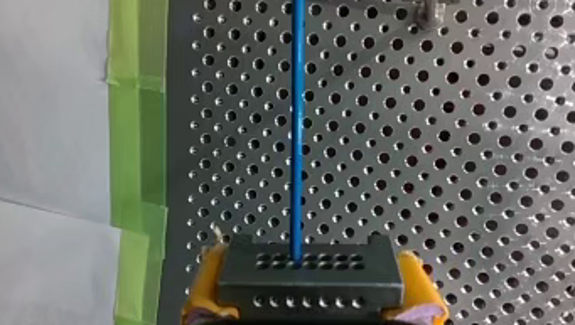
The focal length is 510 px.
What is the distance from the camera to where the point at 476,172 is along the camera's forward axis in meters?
0.356

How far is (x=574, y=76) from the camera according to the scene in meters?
0.333

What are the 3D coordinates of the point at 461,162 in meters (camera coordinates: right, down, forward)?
(0.123, 0.000, 0.358)

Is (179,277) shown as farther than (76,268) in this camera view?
No

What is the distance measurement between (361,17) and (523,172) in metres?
0.156

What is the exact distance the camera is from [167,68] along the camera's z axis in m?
0.405

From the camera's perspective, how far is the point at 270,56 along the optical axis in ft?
1.256

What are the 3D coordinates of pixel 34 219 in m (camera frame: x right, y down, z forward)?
(-0.226, 0.052, 0.462)

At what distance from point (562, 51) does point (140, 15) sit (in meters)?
0.304

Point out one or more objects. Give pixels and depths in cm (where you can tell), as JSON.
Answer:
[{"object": "grey connector", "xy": [311, 283]}, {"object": "perforated table", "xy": [493, 187], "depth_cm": 35.4}, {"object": "blue cable", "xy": [299, 120]}]

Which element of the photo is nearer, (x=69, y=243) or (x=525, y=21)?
(x=525, y=21)

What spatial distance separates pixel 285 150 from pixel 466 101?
0.135m

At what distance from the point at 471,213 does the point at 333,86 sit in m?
0.136

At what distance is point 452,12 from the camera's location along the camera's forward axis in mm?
347

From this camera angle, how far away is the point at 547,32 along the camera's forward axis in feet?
1.095

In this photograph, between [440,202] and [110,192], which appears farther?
[110,192]

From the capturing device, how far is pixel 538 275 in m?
0.354

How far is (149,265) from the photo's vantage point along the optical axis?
1.424 ft
